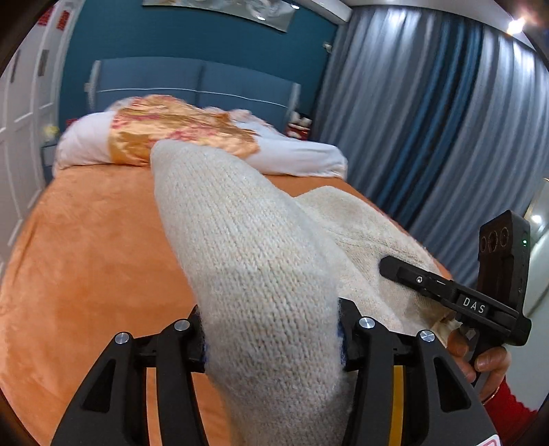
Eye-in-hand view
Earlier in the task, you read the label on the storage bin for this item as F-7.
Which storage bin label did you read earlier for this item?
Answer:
F-7
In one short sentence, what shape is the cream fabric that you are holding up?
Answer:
It is a long, drooping bundle that hangs down in soft folds.
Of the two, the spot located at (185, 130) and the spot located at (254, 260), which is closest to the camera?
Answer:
spot located at (254, 260)
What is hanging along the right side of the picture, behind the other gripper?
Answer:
Grey and blue curtains
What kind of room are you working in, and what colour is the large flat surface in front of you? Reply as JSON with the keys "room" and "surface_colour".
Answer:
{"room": "bedroom", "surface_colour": "orange"}
